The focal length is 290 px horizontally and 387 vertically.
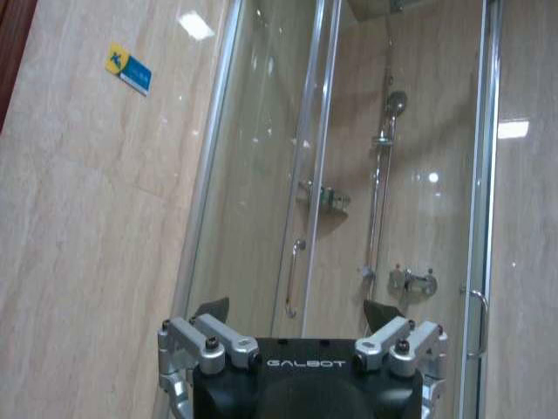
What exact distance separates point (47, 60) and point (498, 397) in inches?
57.25

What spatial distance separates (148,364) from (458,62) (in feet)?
4.610

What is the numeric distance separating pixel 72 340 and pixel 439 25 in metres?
1.453

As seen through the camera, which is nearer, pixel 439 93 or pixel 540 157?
pixel 540 157

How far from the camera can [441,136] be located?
120.6cm

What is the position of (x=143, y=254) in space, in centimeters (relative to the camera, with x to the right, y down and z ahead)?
(-36.4, 7.8, 75.9)

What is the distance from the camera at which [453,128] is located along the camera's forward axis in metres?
1.188

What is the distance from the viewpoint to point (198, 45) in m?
0.882

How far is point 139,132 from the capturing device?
746 millimetres

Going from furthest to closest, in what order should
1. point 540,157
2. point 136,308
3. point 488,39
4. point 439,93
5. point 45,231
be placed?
point 439,93
point 540,157
point 488,39
point 136,308
point 45,231

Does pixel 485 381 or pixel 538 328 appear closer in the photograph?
pixel 485 381

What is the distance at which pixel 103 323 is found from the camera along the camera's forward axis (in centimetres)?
67.8

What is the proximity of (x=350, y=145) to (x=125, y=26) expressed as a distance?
39.80 inches

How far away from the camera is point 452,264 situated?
1.084 metres

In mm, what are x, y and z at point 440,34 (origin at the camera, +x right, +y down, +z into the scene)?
(665, -562, 1176)

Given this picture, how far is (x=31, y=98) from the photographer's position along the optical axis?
57.5 cm

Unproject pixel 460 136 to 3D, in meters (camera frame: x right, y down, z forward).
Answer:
(0.743, -0.243, 1.169)

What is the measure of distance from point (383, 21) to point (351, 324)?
1.044 meters

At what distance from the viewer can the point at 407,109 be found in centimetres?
129.7

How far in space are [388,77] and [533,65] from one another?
0.538 m

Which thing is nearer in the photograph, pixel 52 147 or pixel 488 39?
pixel 52 147

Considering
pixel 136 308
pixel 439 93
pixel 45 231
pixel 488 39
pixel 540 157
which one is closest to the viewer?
pixel 45 231

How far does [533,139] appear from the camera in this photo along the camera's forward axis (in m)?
1.058
